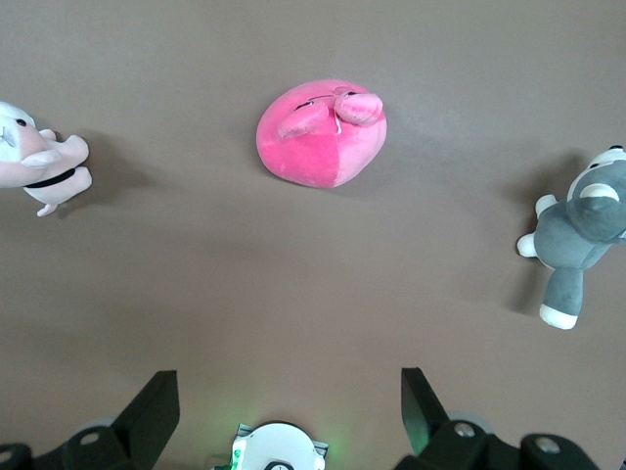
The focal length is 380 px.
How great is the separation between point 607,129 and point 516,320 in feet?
1.173

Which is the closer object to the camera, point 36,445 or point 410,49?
point 410,49

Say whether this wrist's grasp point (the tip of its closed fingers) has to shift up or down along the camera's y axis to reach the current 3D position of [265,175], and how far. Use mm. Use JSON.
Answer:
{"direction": "up", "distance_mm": 163}

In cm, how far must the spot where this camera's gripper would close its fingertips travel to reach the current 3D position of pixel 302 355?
58.2

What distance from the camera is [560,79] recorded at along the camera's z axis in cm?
60.2

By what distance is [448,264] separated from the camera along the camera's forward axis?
2.215 ft

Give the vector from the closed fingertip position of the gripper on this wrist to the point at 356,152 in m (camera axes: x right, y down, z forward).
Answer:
(0.066, -0.173, 0.347)

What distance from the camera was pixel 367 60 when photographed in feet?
1.976

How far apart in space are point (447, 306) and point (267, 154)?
42.4cm

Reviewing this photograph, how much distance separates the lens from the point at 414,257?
0.674 meters

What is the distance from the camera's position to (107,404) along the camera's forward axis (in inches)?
29.71

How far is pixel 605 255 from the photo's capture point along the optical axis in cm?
66.4

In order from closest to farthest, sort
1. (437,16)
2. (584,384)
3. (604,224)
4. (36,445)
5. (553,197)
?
(604,224)
(437,16)
(553,197)
(584,384)
(36,445)

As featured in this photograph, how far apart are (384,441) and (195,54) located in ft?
2.614

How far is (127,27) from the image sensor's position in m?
0.596

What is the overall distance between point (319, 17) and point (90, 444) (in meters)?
0.635

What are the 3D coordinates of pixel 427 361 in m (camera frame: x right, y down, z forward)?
(0.215, 0.239, 0.719)

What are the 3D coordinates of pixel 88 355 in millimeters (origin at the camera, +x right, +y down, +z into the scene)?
(-442, 232, 731)

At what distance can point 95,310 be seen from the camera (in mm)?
708

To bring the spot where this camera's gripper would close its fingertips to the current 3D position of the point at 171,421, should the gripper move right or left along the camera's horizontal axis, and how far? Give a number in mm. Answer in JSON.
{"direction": "left", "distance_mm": 44}

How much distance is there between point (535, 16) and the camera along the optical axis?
22.94 inches

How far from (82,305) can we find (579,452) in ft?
2.616

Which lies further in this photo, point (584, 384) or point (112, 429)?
point (584, 384)

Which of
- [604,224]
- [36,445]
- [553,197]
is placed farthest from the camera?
[36,445]

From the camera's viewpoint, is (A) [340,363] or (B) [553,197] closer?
(B) [553,197]

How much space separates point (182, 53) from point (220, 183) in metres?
0.215

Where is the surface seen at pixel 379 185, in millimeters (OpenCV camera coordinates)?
(109, -87, 647)
